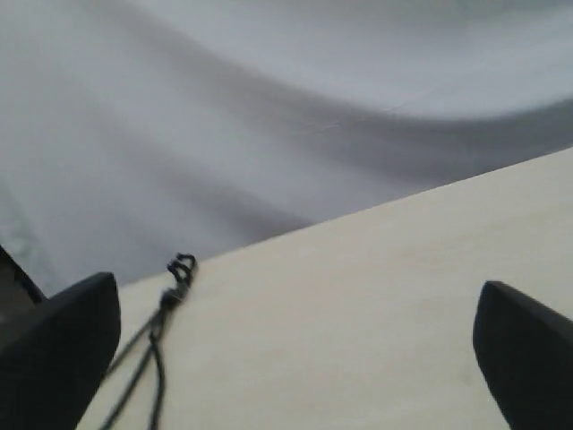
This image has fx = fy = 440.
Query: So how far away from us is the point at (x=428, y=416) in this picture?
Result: 0.331 m.
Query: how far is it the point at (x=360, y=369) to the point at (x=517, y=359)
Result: 0.319 m.
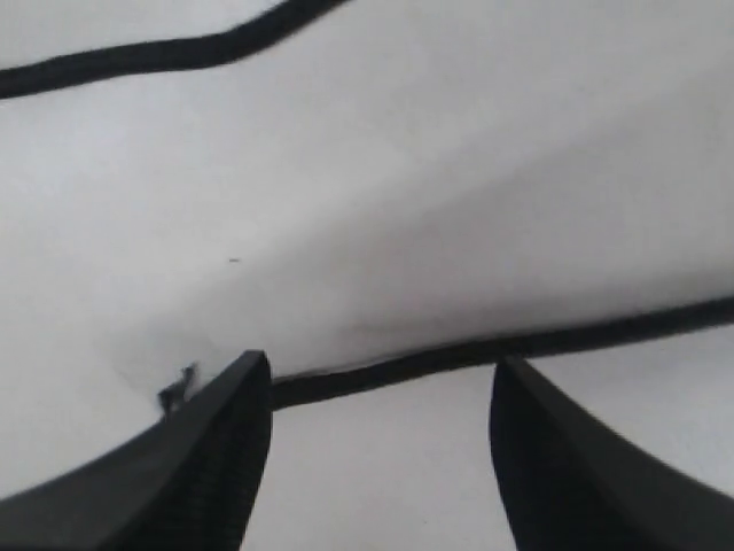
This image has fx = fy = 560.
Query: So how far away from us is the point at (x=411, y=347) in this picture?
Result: 0.162 m.
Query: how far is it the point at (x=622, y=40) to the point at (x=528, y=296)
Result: 0.066 m.
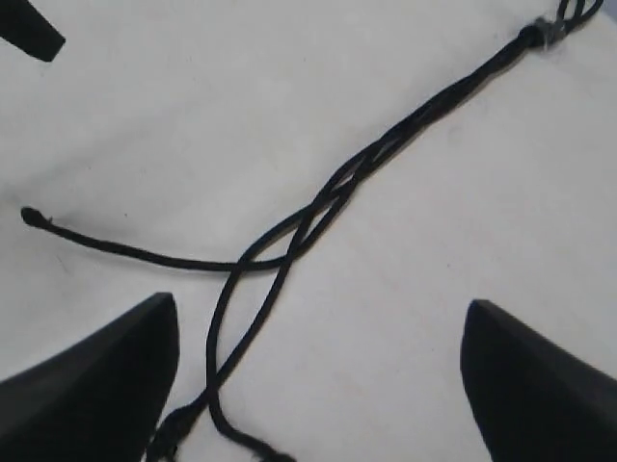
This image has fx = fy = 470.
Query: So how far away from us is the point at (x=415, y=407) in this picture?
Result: 0.315 m.
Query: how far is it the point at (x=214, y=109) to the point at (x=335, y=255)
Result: 0.160 m.
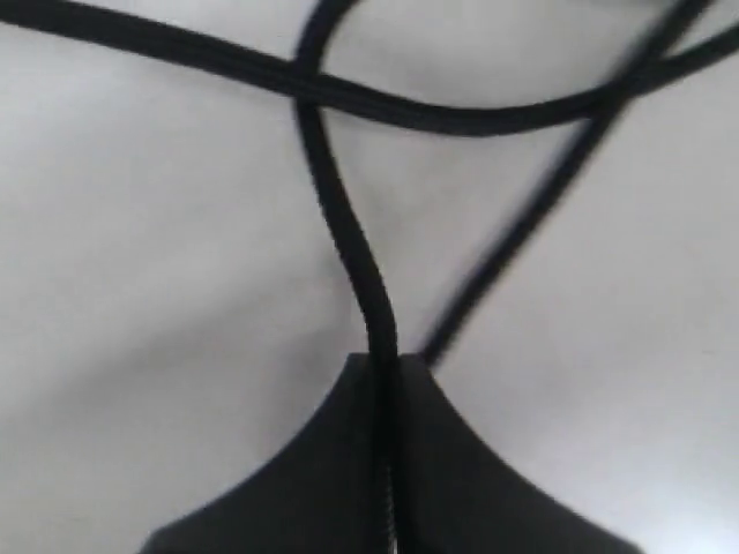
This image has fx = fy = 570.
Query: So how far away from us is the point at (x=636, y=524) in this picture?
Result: 0.209 m.
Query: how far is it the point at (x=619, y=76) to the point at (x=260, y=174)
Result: 0.095 m.
